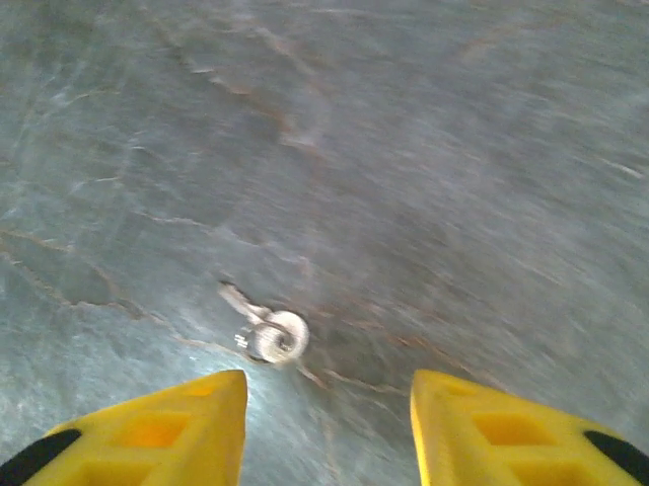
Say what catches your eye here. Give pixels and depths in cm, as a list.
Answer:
- grey stone-patterned table (426,152): 11.4 cm

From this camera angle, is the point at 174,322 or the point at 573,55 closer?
the point at 573,55

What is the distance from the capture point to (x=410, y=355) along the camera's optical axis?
0.114 metres

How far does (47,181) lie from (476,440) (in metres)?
0.158

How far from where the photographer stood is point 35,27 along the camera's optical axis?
14.5 centimetres

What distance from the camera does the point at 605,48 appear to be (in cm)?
10.4

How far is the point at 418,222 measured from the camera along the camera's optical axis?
4.48 inches

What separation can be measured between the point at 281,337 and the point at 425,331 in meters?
0.043

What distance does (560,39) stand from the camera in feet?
0.350

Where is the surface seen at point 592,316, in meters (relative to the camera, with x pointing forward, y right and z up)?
(0.104, 0.070, -0.020)

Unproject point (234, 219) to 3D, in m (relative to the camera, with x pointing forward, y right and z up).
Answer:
(0.126, -0.030, 0.007)

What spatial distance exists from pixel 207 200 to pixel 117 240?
0.036 m

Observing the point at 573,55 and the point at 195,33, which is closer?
the point at 573,55

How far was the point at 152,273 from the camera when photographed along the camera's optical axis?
132 mm

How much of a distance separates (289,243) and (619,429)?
102mm

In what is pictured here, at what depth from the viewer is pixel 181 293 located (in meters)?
0.130

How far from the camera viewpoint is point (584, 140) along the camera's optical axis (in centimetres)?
10.5
